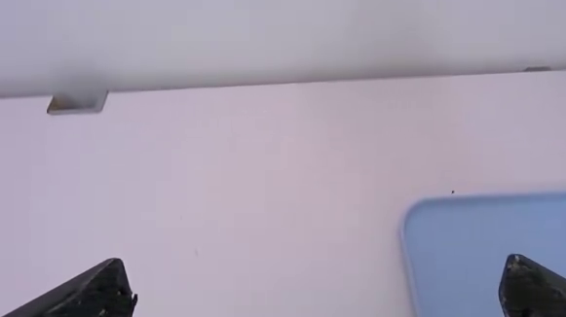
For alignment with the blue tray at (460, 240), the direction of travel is right.
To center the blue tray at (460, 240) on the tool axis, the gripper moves 13.1 centimeters to the right and 16.0 centimeters down.
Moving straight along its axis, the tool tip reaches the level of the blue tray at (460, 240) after 19.9 centimeters.
